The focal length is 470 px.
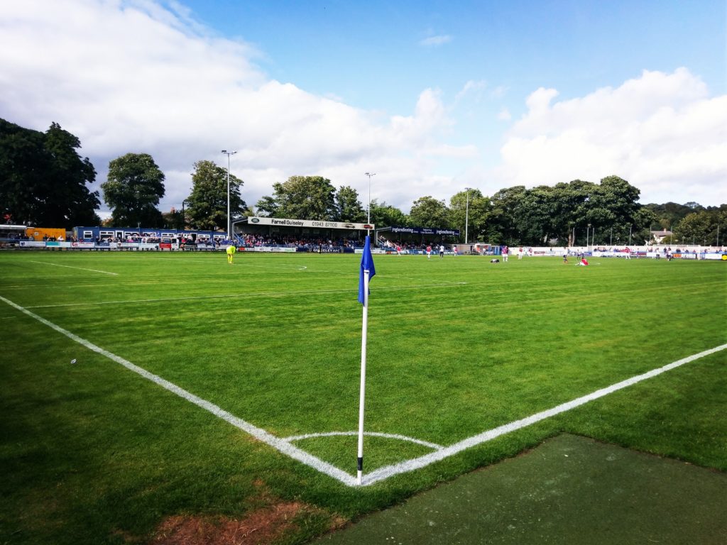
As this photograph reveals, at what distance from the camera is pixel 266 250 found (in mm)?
64562

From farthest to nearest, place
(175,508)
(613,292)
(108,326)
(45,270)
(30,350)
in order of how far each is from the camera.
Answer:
(45,270)
(613,292)
(108,326)
(30,350)
(175,508)

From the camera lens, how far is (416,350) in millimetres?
8016

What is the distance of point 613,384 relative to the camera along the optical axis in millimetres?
6277

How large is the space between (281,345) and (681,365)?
6539 millimetres

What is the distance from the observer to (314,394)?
570 centimetres

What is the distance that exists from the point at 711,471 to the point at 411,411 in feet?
8.85

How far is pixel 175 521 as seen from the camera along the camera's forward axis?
10.3 ft

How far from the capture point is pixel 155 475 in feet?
12.2

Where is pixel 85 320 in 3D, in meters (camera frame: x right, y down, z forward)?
(-6.21, 1.07, 10.41)

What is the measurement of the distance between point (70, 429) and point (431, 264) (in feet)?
119

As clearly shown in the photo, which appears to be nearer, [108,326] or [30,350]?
[30,350]

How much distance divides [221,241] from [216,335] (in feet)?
184

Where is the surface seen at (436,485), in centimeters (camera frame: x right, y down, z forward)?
(56, 165, 362)

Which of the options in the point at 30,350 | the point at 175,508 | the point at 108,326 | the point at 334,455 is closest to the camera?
the point at 175,508

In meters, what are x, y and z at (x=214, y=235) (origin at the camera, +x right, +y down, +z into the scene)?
(-20.26, -4.96, 63.16)

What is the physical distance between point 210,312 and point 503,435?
29.0ft

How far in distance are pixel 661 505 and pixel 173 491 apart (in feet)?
11.8

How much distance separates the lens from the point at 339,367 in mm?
6902

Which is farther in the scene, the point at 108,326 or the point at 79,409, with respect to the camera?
the point at 108,326

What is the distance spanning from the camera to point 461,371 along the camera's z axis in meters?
6.79

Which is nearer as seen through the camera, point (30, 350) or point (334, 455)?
point (334, 455)

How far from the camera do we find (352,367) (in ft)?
22.9
